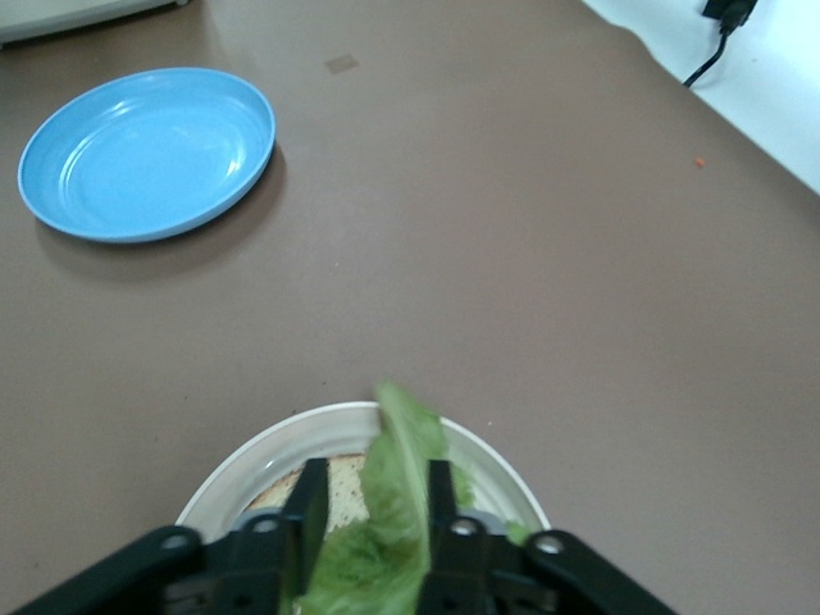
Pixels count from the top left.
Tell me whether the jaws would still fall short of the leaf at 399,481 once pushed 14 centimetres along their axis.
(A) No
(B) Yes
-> A
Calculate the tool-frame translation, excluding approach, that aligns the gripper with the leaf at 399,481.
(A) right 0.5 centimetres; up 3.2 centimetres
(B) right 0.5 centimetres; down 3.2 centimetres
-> B
